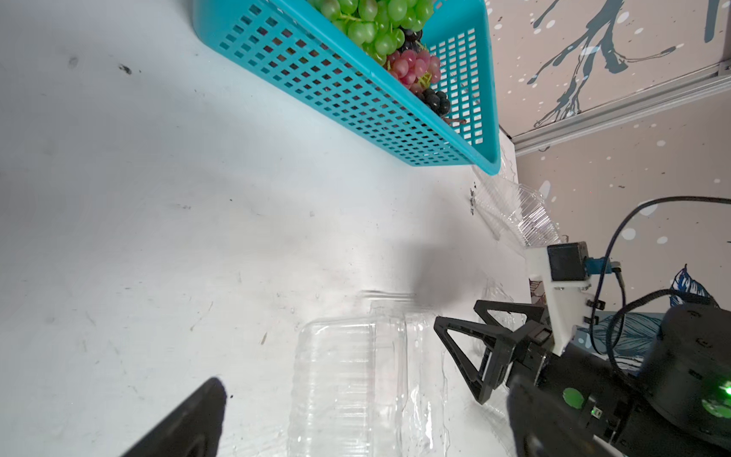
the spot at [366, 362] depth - 29.0cm
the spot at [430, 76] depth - 38.8cm
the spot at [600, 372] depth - 24.1cm
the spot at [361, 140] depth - 33.2cm
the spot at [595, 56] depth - 55.6cm
